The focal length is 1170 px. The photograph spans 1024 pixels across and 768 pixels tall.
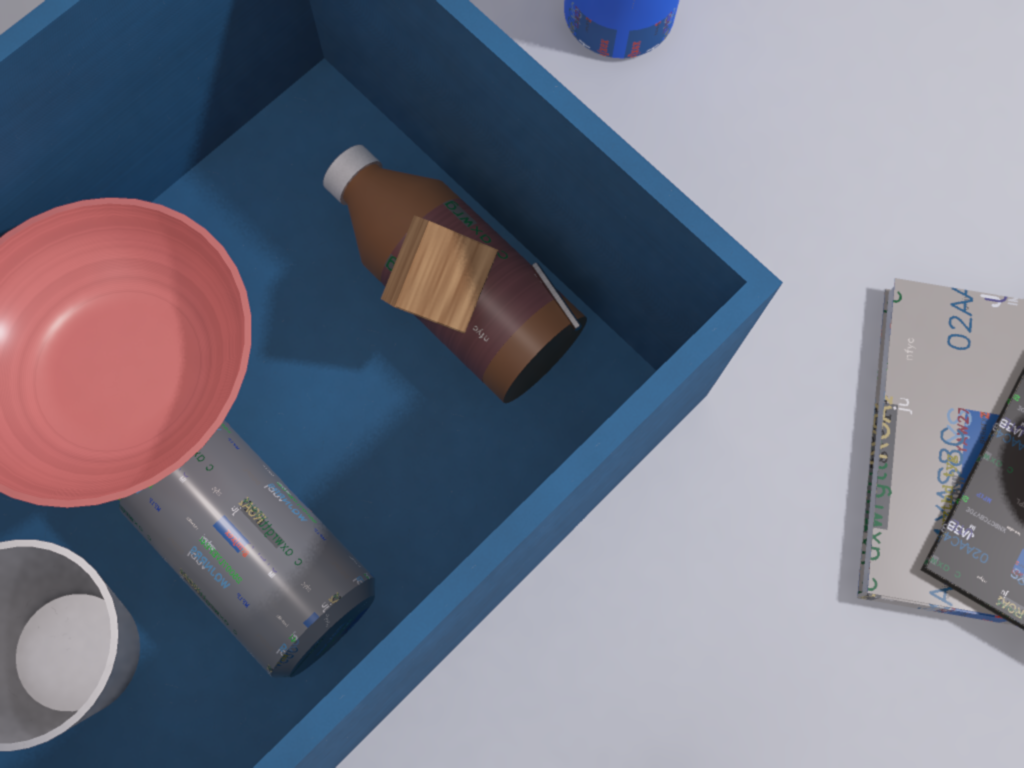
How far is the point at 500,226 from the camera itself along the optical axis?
64.5 centimetres

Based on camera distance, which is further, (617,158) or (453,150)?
(453,150)

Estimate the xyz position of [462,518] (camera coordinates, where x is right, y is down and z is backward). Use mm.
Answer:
(-25, 69, -601)

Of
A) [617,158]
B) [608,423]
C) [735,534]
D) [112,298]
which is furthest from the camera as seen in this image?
[735,534]

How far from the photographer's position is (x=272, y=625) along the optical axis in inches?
20.63

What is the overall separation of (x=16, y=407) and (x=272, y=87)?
228 mm

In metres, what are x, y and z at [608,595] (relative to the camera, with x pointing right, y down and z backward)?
(0.049, 0.107, -0.594)

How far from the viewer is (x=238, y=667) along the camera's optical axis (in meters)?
0.579

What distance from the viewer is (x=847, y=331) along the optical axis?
24.99 inches

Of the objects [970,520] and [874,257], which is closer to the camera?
[970,520]

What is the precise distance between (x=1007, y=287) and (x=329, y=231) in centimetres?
37.3

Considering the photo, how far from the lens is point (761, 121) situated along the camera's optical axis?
0.668 meters

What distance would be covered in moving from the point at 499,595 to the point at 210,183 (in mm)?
283

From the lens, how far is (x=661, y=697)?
1.906 ft

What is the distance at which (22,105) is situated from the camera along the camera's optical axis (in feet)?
1.673

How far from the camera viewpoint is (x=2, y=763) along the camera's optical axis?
1.853 feet

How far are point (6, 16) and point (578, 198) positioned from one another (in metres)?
0.378

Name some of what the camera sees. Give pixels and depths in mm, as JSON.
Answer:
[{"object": "bowl", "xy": [113, 349], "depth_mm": 556}]
